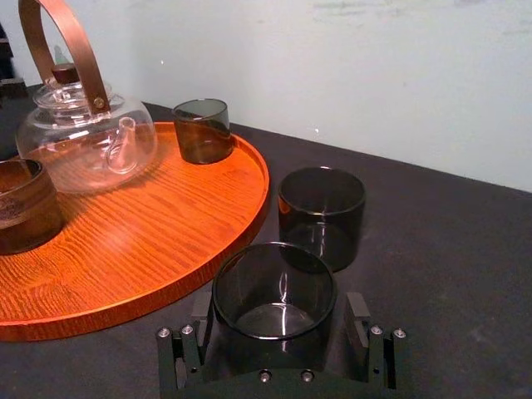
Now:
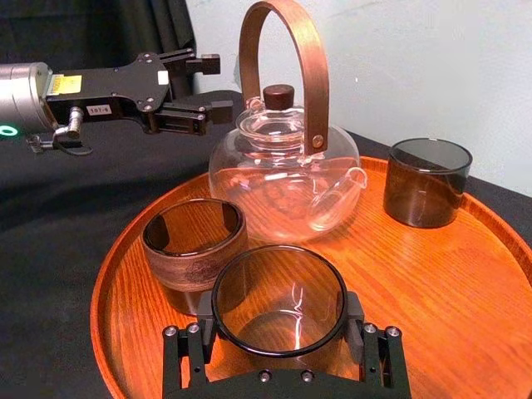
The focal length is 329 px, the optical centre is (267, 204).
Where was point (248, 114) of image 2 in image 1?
[44, 90]
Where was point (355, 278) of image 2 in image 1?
[152, 203]
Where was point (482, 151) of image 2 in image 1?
[255, 108]
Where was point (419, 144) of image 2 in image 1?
[193, 104]
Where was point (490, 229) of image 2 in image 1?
[250, 156]
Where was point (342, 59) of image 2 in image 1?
[147, 45]
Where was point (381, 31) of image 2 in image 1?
[169, 20]
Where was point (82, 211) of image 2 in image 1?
out of view
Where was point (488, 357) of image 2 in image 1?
[227, 223]
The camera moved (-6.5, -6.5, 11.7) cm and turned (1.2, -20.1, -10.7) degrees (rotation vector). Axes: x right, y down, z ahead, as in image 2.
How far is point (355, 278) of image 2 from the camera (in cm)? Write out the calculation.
Match in image 1: (152, 203)
Lens distortion: small
With the camera's turn undone = (152, 203) rotated by (-1.2, 20.1, 10.7) degrees = (273, 200)
Parallax in x = 273 − 355 = -82 px
Pixels from centre = 273 − 267 = 6 px
Depth = (focal length × move right − pixels from centre × move ahead) / parallax = (329 × (-6.5) − 6 × 11.7) / (-82) = (-2138.5 − 70.2) / (-82) = -2208.7 / (-82) = 26.9 cm
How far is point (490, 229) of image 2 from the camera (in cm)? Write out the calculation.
Match in image 1: (250, 156)
Lens distortion: small
With the camera's turn undone = (250, 156) rotated by (-1.2, 20.1, 10.7) degrees = (377, 170)
Parallax in x = 377 − 490 = -113 px
Pixels from centre = 377 − 267 = 110 px
Depth = (focal length × move right − pixels from centre × move ahead) / parallax = (329 × (-6.5) − 110 × 11.7) / (-113) = (-2138.5 − 1287) / (-113) = -3425.5 / (-113) = 30.3 cm
